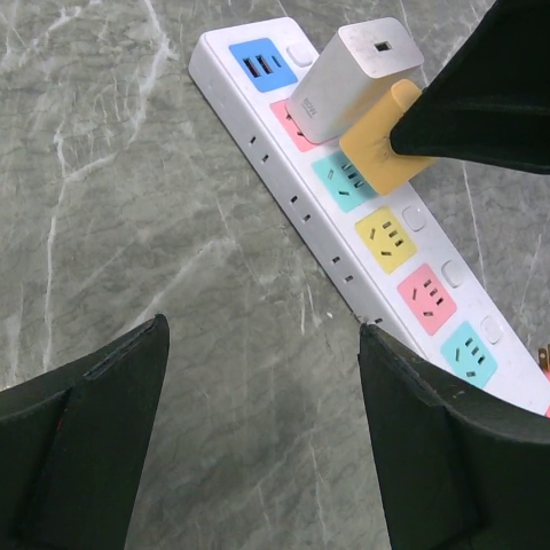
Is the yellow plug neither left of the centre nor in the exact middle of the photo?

yes

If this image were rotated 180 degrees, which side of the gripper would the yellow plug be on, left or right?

left

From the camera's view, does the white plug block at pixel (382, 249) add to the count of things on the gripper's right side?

yes

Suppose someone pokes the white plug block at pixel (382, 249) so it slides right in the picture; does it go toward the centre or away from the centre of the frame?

away from the centre

